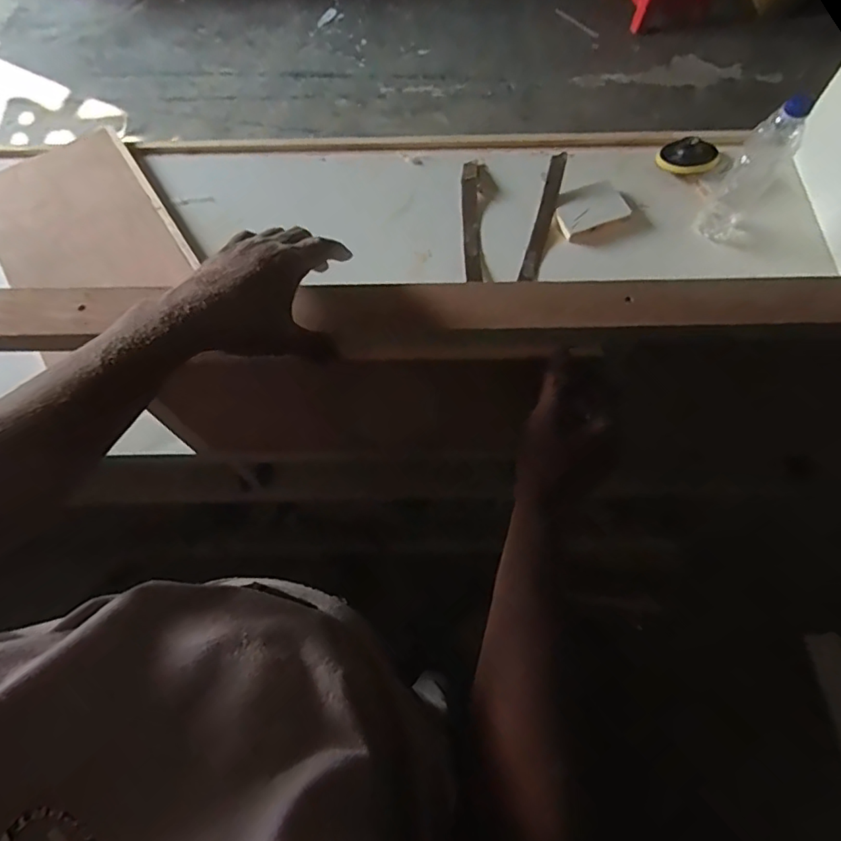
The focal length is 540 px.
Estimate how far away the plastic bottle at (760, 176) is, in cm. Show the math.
Edges: (801, 94), (709, 240)
Physical span ≈ 24.1 cm
Apparent span = √((801 - 709)² + (240 - 94)²) = 173 px
Distance from the camera = focal length × physical span / apparent span = 540 × 24.1 / 173 = 75.2 cm
